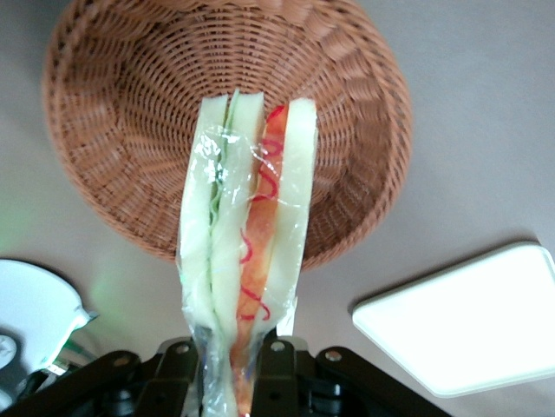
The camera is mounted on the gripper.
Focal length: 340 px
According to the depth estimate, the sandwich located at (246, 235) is 5.5 in from the camera.
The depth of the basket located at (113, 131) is 12.1 in.
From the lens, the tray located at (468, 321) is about 20.3 in away.
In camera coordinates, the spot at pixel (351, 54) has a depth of 9.2 in.
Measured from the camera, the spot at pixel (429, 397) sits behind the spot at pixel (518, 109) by 16.1 in.
